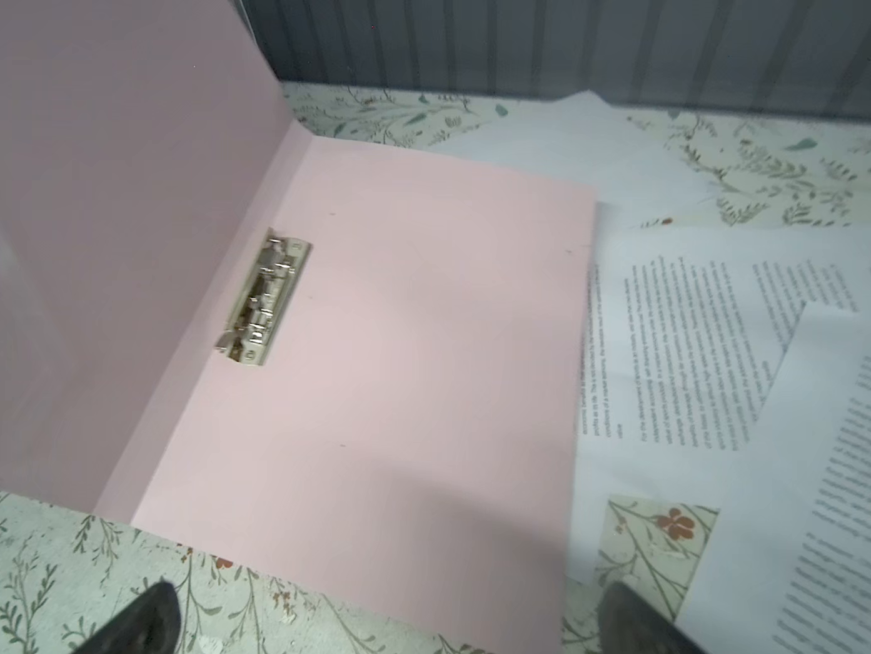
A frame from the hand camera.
**Question:** Suppose a toy car drives from the folder straight to the photo's right side. Does it have to cross the middle of the photo?
**Answer:** yes

**Question:** As seen from the camera, a string stretched from the gripper to the folder would run in which direction, right or left?
**Answer:** left

